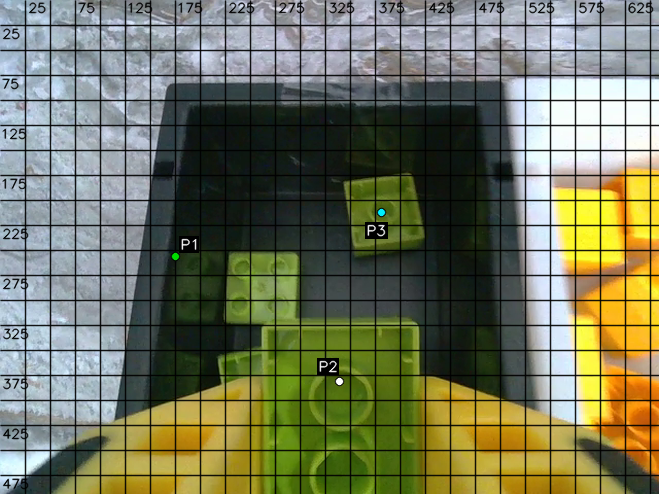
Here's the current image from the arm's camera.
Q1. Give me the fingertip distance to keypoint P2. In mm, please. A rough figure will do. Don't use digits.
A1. eleven millimetres

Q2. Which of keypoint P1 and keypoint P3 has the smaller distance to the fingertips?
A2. keypoint P1

